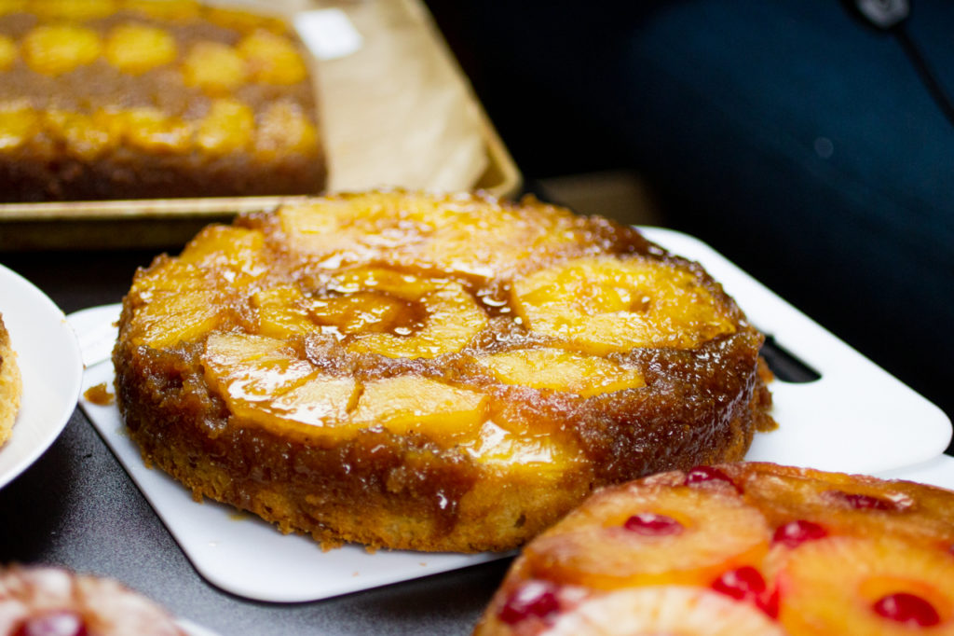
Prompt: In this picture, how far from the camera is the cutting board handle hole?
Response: It's about 450 mm away.

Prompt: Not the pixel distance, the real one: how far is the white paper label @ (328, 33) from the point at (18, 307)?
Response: Just about 401 mm.

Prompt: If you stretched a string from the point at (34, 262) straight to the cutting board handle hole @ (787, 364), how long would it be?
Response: The distance is about 262 mm.

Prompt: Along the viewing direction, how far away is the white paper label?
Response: The white paper label sits about 758 mm away.

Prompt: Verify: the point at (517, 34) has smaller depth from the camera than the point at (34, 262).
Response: no

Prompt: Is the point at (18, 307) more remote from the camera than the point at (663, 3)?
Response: no

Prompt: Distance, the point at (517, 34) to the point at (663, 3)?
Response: It's about 145 mm.

